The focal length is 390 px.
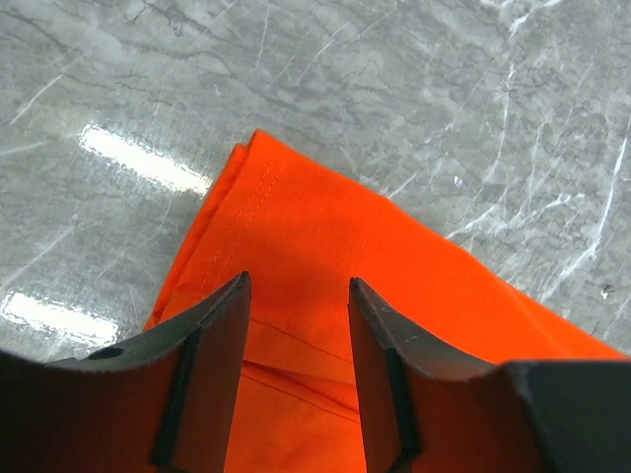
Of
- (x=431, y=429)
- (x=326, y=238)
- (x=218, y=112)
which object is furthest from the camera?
(x=326, y=238)

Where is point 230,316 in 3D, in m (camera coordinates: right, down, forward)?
(-0.025, 0.023, 0.114)

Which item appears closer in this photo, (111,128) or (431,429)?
(431,429)

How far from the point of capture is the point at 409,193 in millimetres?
242

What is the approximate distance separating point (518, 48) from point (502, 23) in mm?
21

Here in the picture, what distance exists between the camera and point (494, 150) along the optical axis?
10.38 inches

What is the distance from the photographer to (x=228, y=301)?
113mm

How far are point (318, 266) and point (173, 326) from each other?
0.133 m

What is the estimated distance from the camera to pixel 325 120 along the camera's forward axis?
220 mm

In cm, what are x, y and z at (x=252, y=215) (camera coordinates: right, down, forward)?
(-3.3, -1.3, 20.6)

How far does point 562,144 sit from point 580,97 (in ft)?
0.131

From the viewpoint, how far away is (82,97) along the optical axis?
0.582ft

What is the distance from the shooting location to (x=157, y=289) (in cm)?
19.5

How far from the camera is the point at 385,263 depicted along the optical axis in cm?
23.3

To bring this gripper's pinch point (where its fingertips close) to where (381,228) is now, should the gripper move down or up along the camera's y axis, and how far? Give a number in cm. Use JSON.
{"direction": "up", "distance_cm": 2.4}

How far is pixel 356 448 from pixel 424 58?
243mm

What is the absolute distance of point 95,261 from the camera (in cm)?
18.4

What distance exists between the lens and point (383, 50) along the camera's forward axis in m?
0.229

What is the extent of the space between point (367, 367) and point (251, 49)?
0.571ft

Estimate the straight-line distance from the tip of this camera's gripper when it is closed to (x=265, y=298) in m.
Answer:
0.067

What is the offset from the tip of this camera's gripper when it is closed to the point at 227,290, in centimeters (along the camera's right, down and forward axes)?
(-2.2, -0.1, -2.4)

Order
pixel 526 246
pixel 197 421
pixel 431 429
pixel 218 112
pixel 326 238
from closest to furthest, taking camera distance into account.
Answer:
pixel 431 429, pixel 197 421, pixel 218 112, pixel 326 238, pixel 526 246

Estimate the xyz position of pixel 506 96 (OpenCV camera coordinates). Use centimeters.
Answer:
(13.3, -9.9, 26.4)

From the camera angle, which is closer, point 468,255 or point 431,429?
point 431,429

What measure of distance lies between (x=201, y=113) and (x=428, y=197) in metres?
0.145

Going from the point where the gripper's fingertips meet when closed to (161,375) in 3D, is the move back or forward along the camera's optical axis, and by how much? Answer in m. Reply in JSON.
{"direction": "back", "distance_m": 0.084}

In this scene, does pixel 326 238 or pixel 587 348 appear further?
pixel 587 348
